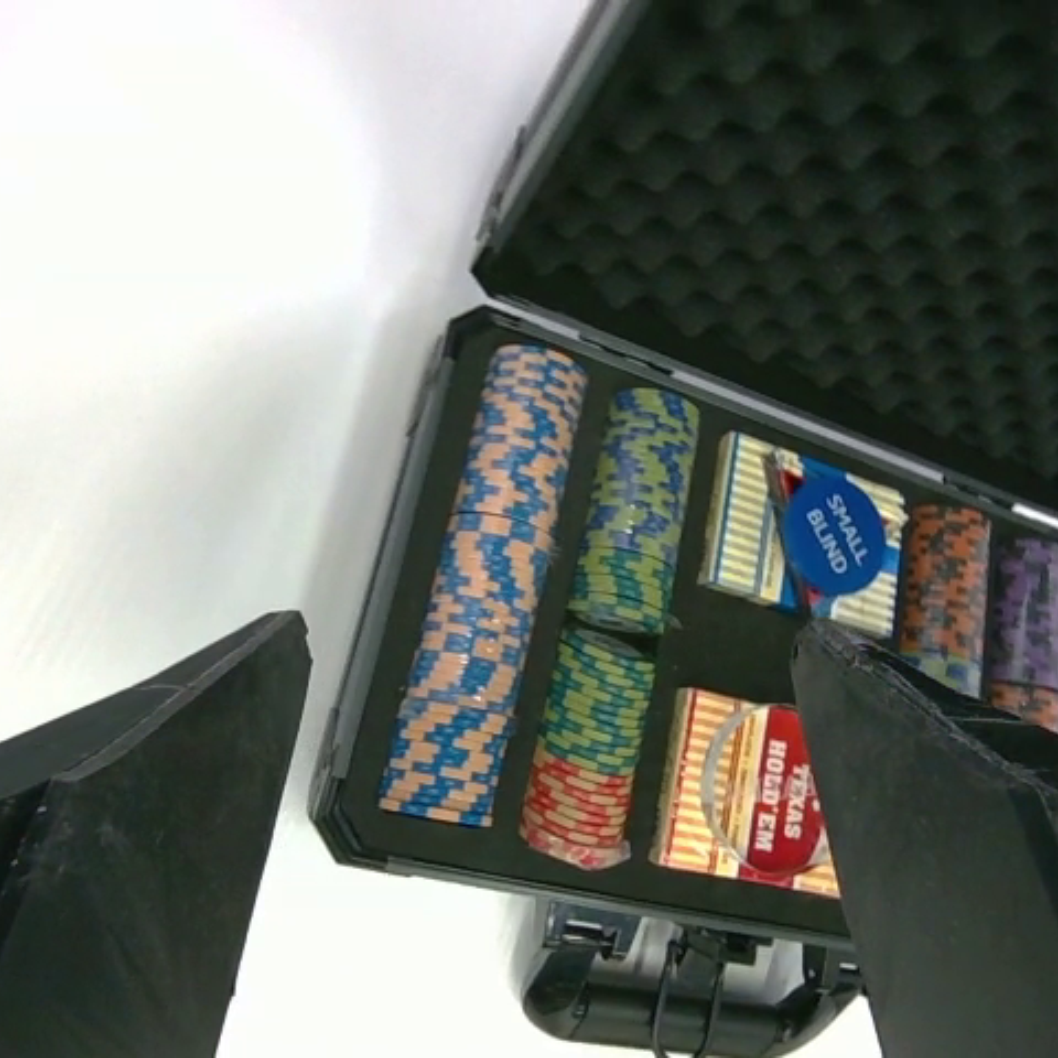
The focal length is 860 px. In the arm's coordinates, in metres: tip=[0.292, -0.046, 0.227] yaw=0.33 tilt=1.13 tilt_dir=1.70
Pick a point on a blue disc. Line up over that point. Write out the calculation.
Blue disc: at (834, 534)
Where the gripper would land: (370, 683)
Offset right in the image ≈ 0.178 m
Offset up in the image ≈ 0.061 m
Image right, in the arm's axes = (cos(yaw), sin(yaw)) = (cos(0.33), sin(0.33)) = (0.946, 0.324)
Image up, in the arm's axes = (-sin(yaw), cos(yaw)) = (-0.324, 0.946)
Move = offset right * image right + offset up * image up = 0.178 * (0.946, 0.324) + 0.061 * (-0.324, 0.946) = (0.149, 0.115) m
Goal = tip + move = (0.292, -0.046) + (0.149, 0.115) = (0.441, 0.069) m
Distance to move = sqrt(0.149^2 + 0.115^2) = 0.188 m
Lined up already (within 0.02 m)? 0.188 >= 0.02, so no
